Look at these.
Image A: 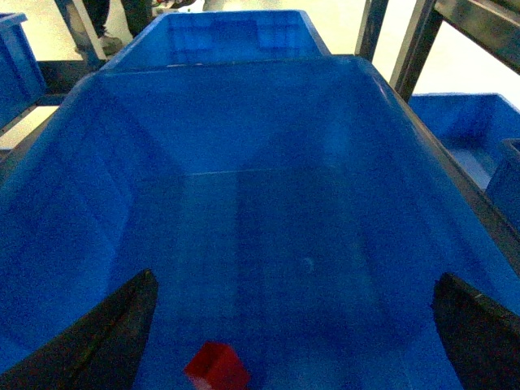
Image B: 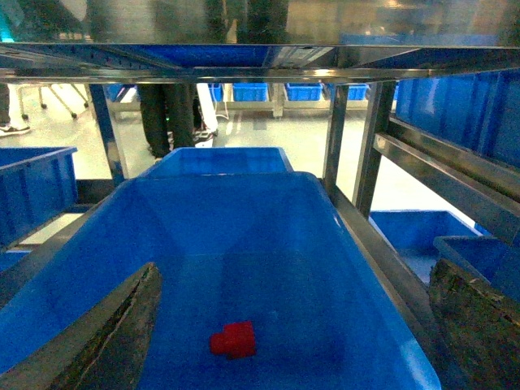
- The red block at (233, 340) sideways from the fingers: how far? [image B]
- It comes to 5.1 centimeters to the left.
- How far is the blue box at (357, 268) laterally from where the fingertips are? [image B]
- That's 8.1 centimeters to the right.
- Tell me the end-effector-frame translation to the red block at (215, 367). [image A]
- Travel 4.6 centimeters to the left, 15.6 centimeters down and 7.0 centimeters forward.
